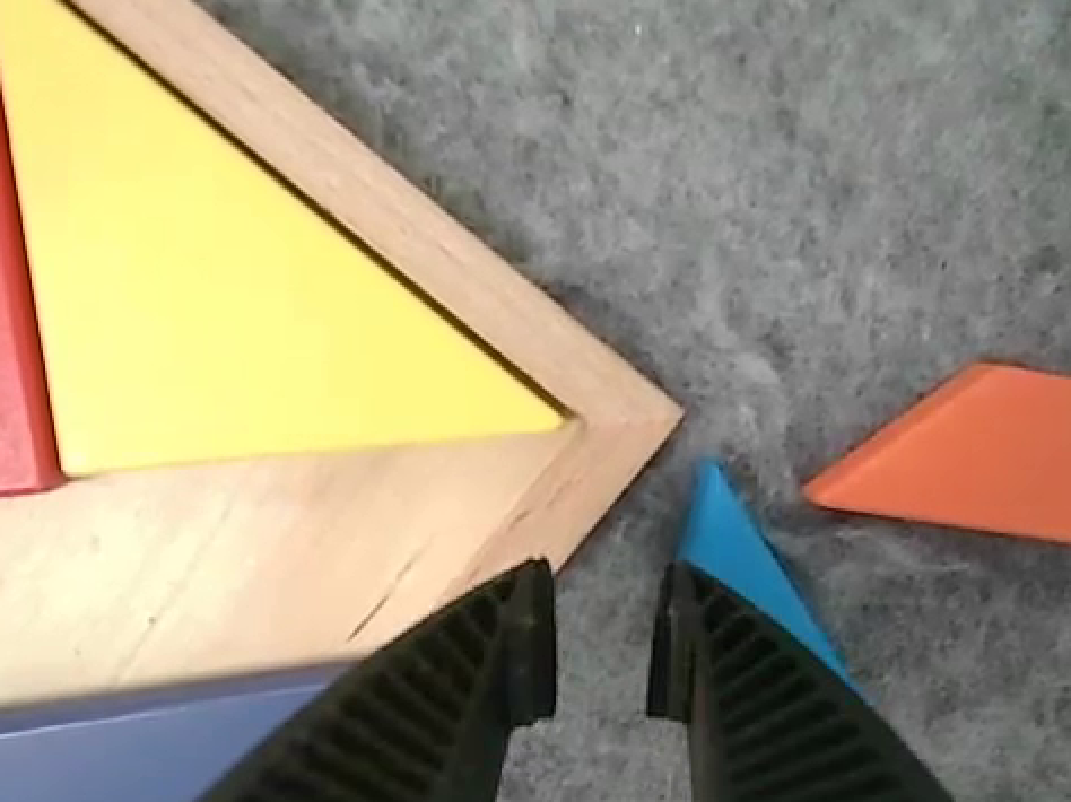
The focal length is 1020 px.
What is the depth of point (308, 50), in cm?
14.5
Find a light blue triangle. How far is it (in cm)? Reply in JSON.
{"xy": [755, 568], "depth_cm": 15.2}
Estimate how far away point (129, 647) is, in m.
0.149
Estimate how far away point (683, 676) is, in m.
0.123
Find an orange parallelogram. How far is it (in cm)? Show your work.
Position in the image: (1033, 455)
Edge pixels: (1025, 539), (1050, 374)
Size in pixels = √((1050 - 1025)² + (539 - 374)²) = 167 px
Real size ≈ 2.5 cm
Distance = focal length · real size / size in pixels = 1020 · 2.5 / 167 = 15.3 cm
